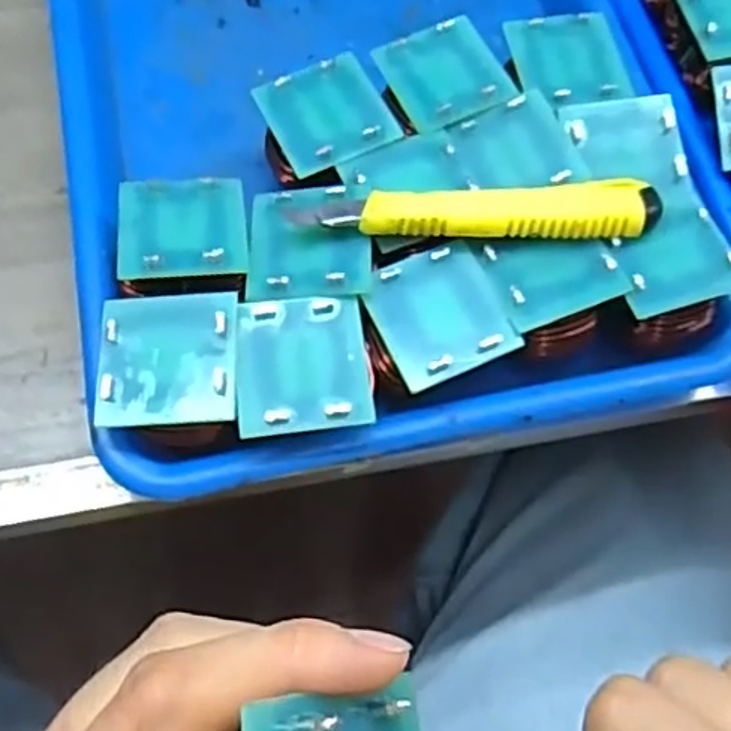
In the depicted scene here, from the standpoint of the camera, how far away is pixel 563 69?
1.145 ft

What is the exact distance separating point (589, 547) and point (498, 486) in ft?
0.310

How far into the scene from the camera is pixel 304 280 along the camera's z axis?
0.299 m

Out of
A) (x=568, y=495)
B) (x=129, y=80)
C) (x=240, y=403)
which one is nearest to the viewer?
(x=240, y=403)

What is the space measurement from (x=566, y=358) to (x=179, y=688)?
23.6 cm

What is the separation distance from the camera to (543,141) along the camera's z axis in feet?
1.079

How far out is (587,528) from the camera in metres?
0.484

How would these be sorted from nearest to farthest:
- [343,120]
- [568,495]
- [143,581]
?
[343,120]
[568,495]
[143,581]

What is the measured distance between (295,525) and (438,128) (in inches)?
31.94

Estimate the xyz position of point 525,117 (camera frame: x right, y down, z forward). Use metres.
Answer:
(0.063, -0.099, 0.333)

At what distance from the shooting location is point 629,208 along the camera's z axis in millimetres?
307

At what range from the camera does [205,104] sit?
0.385m

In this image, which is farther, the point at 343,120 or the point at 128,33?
the point at 128,33

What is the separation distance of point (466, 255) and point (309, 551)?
32.41 inches

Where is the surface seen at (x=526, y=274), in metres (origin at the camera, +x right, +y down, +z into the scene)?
(0.058, -0.033, 0.307)

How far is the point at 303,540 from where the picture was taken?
1077 mm

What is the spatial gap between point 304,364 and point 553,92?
6.08 inches

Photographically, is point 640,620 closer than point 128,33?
No

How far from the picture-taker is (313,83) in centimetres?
33.4

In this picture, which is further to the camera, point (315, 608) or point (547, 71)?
point (315, 608)

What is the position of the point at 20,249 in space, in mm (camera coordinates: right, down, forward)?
(-145, -49, 355)

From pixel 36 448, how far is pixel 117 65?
0.591 feet

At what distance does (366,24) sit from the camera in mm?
405
